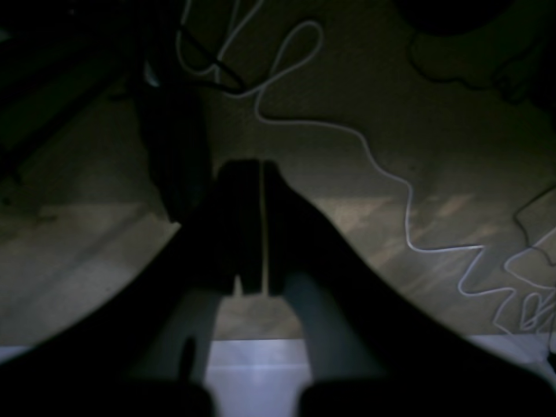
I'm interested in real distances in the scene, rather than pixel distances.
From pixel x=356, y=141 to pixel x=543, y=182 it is 437 millimetres.
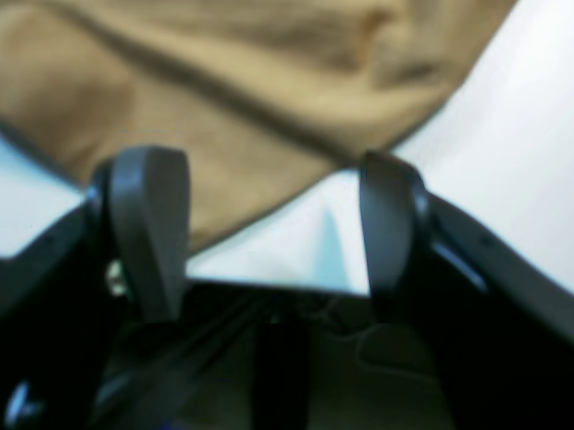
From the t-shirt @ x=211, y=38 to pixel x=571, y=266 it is 146 millimetres.
